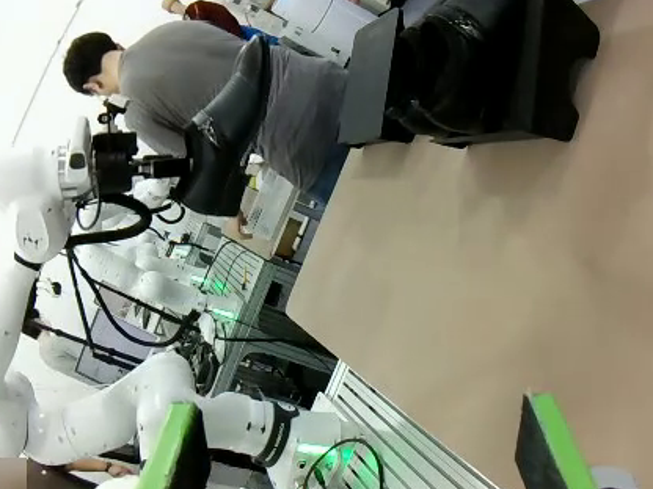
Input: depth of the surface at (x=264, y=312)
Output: 217 centimeters
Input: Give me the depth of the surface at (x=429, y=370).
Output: 69 centimeters
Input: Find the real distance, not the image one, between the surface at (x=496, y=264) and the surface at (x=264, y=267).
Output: 151 centimeters
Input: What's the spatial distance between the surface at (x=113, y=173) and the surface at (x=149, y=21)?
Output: 322 centimeters
